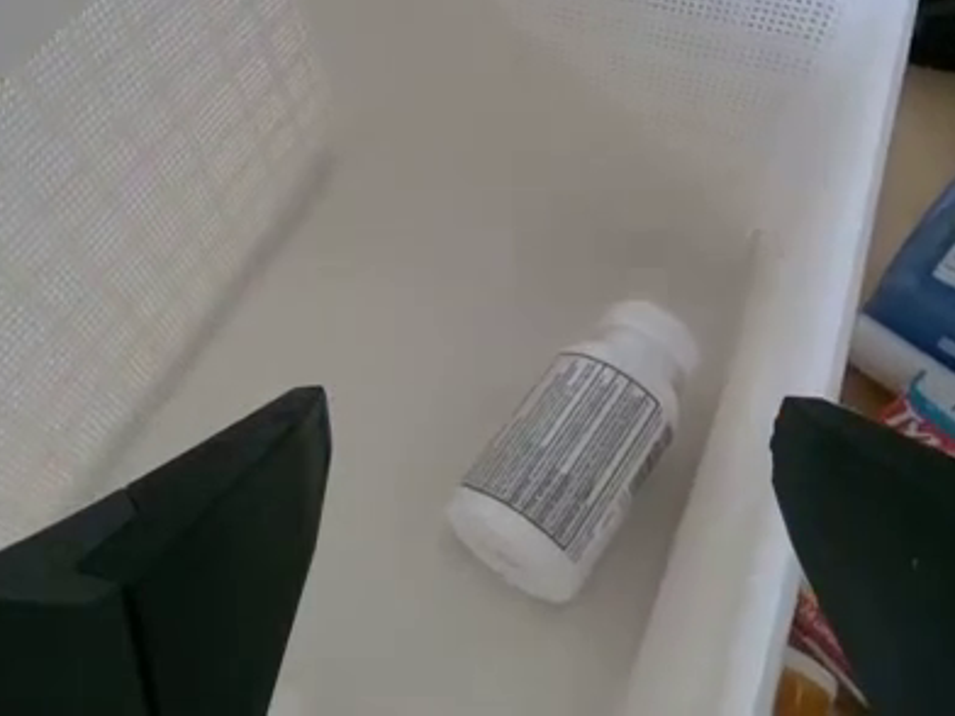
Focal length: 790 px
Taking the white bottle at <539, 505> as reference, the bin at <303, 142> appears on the left side in the photo.
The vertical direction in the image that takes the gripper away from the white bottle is up.
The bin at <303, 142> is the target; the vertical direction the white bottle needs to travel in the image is up.
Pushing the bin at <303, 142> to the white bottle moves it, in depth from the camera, closer
